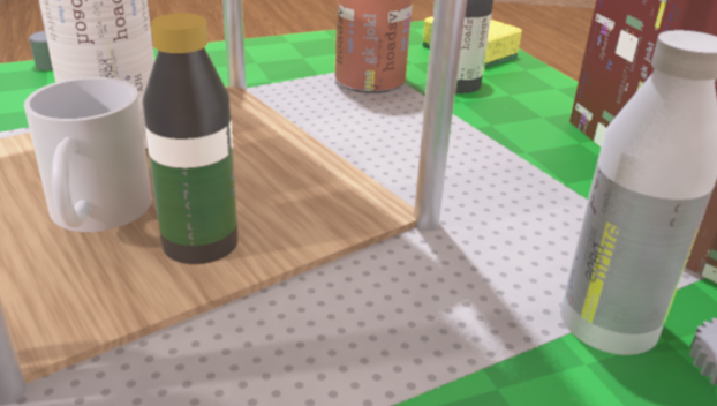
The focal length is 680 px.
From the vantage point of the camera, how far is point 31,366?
0.346 meters

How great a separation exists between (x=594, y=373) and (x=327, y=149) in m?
0.277

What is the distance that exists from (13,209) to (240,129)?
0.650 ft

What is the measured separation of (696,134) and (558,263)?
0.153m

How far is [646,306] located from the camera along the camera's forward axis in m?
0.367

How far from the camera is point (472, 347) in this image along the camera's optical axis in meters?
0.384

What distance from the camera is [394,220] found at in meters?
0.476

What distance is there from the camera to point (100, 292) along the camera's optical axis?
39.8 cm

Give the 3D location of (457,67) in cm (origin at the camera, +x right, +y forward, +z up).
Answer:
(6.0, 41.8, 8.3)

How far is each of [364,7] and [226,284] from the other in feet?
1.089

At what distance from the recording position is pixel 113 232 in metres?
0.450

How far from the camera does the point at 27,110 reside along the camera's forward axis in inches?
16.35

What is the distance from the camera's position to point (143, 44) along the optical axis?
0.504 m

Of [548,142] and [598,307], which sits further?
[548,142]

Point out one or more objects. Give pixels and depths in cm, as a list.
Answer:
- can (372,34): 64.3 cm
- bottle (648,198): 33.4 cm

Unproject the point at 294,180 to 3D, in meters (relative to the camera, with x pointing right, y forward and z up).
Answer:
(-0.049, 0.518, 0.017)
